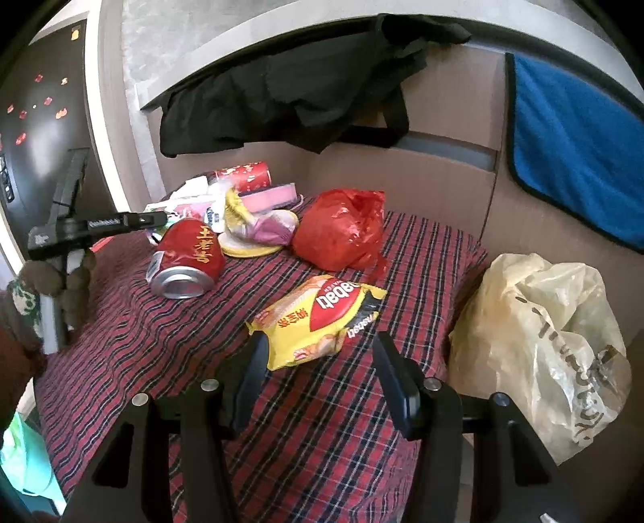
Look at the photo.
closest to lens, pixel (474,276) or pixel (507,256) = Pixel (507,256)
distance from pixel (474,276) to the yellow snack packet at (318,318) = 22.0 centimetres
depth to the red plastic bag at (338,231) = 22.1 centimetres
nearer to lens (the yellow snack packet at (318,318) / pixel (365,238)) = The yellow snack packet at (318,318)
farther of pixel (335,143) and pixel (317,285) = Pixel (335,143)
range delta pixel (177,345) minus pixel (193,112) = -20.6 centimetres
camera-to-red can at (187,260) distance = 21.2 centimetres
